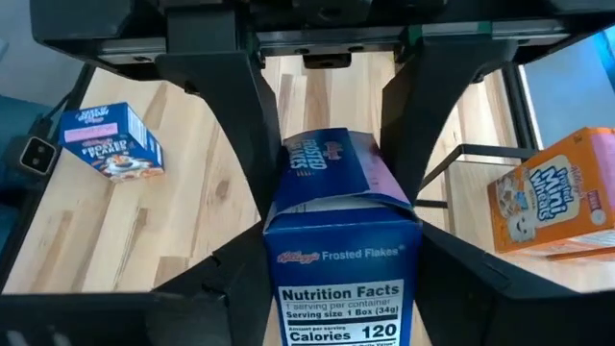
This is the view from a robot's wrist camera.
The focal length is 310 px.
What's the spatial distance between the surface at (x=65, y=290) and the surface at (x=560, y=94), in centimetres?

~218.0 centimetres.

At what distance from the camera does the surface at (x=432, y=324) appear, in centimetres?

~8.1 centimetres.

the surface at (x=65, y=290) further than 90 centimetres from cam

No.

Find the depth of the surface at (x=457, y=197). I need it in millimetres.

~321 millimetres.

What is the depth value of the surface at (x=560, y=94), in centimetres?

~167.8 centimetres.

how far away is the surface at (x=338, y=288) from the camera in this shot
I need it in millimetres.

~88 millimetres.

